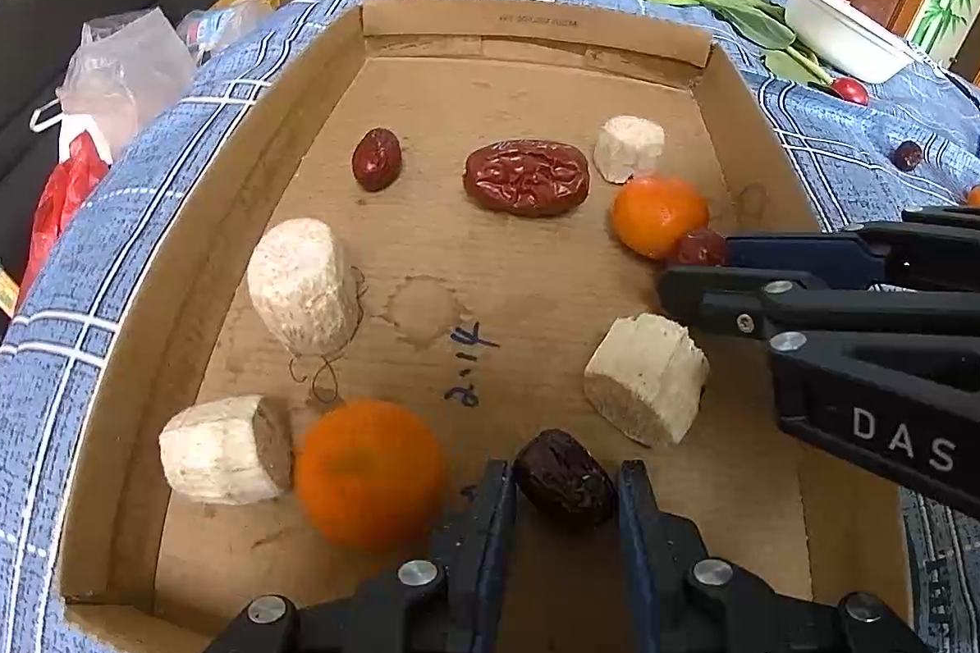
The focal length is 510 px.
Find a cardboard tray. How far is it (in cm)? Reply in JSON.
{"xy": [187, 588], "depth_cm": 9.7}
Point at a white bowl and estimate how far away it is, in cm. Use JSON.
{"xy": [835, 29], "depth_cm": 30.9}
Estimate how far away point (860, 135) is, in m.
0.285
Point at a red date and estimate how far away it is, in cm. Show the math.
Pixel: (524, 177)
Edges: (464, 178), (588, 178)
Apparent size = 588 - 464 = 124 px
Real size ≈ 4.4 cm
Depth = focal length · real size / apparent size = 510 · 4.4 / 124 = 18.1 cm
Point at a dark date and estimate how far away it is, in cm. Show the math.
Pixel: (556, 473)
Edges: (526, 444), (605, 522)
Apparent size = √((605 - 526)² + (522 - 444)²) = 111 px
Real size ≈ 2.7 cm
Depth = focal length · real size / apparent size = 510 · 2.7 / 111 = 12.4 cm
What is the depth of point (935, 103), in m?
0.389
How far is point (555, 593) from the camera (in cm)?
11.6
